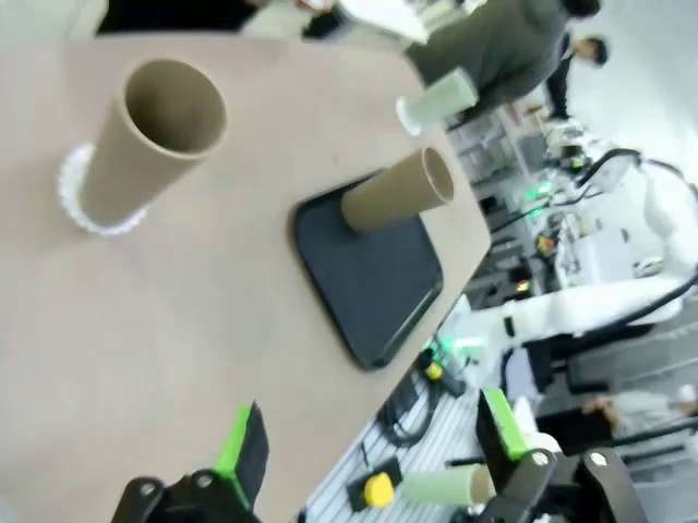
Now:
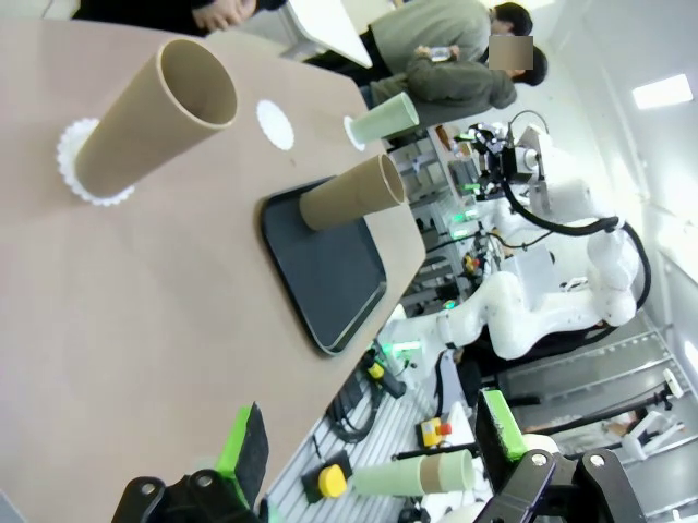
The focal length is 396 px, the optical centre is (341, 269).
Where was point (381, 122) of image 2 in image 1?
[435, 105]
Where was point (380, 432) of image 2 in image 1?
[435, 434]
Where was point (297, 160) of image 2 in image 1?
[340, 155]
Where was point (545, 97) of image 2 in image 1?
[613, 67]
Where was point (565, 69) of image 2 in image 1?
[630, 37]
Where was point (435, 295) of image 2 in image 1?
[507, 277]
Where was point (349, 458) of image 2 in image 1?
[400, 464]
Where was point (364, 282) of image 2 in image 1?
[419, 282]
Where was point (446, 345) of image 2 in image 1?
[510, 339]
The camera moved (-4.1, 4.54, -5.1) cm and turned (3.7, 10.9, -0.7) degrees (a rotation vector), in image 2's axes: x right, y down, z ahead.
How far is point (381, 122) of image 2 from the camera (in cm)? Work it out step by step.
Match in image 1: (435, 105)
Lens distortion: too large to triangulate
Estimated depth ≈ 86.2 cm
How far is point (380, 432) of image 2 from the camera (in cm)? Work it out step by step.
Match in image 1: (435, 434)
Lens distortion: too large to triangulate
Estimated depth ≈ 89.9 cm
